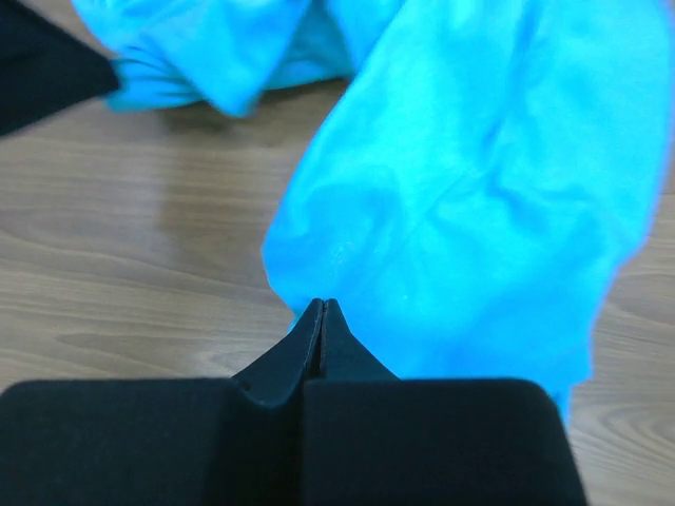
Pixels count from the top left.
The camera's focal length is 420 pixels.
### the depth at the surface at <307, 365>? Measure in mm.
89 mm

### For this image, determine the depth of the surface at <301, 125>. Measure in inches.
10 in

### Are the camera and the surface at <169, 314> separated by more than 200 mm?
yes

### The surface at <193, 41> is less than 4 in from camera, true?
no

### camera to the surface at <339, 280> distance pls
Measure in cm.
19 cm

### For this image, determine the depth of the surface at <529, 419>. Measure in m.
0.03 m

